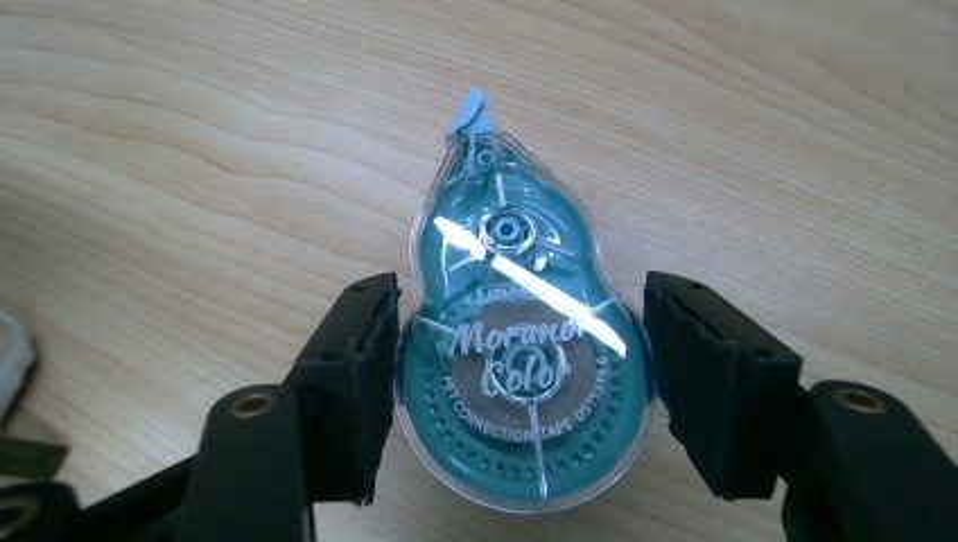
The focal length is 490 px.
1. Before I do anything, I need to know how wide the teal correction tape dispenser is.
Somewhere near 39 millimetres.
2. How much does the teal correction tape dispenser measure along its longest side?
Probably 58 millimetres.
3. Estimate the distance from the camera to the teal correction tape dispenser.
The camera is 77 millimetres from the teal correction tape dispenser.
